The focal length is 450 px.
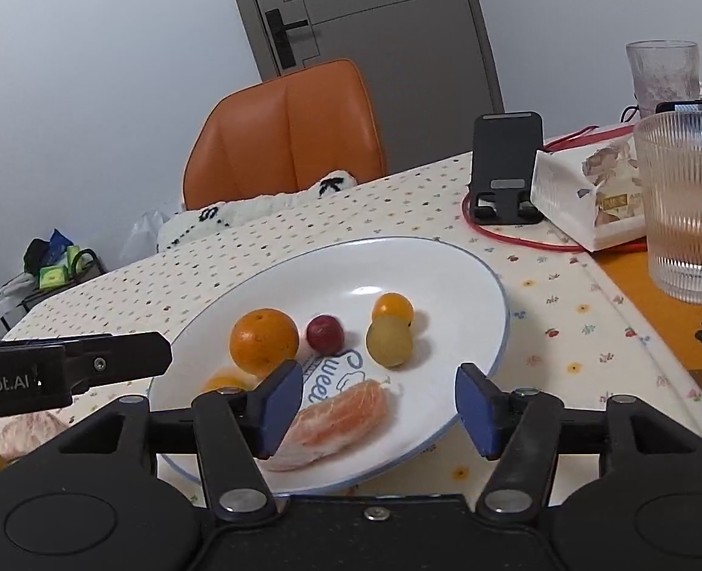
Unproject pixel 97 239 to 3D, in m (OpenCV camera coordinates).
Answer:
(-1.163, -0.196, 1.834)

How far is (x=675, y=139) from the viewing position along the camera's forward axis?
0.202 meters

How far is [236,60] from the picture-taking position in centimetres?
153.9

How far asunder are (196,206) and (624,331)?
0.860m

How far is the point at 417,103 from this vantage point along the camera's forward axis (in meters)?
1.653

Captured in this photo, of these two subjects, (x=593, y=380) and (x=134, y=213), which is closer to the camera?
(x=593, y=380)

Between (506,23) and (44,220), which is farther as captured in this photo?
(44,220)

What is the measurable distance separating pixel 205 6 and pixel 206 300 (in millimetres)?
1527

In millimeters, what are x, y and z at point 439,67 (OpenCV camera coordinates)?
(336, -841, 1583)

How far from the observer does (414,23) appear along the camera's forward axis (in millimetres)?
1495

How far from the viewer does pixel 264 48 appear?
1511 millimetres

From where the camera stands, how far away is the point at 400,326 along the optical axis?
0.809ft

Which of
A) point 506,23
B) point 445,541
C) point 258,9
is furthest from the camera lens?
point 258,9

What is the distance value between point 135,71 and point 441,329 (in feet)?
5.857

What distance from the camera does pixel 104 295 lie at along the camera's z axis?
1.708 ft

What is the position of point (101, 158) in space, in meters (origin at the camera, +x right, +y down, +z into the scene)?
(-1.070, -0.524, 1.665)

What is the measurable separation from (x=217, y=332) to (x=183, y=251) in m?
0.303

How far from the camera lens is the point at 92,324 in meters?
0.456

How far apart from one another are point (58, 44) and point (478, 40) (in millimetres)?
1744

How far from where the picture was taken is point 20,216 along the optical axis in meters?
1.740

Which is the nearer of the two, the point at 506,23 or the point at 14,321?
the point at 506,23

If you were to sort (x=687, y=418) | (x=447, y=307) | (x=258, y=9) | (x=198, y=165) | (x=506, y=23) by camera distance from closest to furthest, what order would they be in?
(x=687, y=418), (x=447, y=307), (x=198, y=165), (x=506, y=23), (x=258, y=9)

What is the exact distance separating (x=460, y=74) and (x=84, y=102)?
5.111 ft
